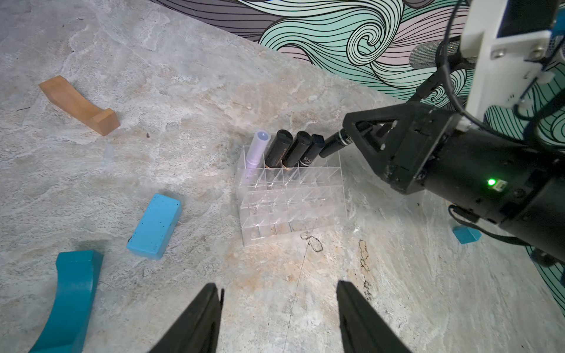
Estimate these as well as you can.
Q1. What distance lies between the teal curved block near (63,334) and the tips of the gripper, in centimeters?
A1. roughly 19.2 centimeters

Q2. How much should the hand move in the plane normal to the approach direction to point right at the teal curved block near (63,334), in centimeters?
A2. left by 17.1 centimeters, down by 8.4 centimeters

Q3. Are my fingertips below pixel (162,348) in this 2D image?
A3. no

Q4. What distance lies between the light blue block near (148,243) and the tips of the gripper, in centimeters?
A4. roughly 16.1 centimeters

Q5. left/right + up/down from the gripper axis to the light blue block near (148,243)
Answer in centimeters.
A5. left by 12.7 centimeters, down by 5.1 centimeters

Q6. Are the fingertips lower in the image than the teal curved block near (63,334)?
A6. no

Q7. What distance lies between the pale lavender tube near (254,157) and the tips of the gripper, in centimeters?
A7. roughly 15.7 centimeters

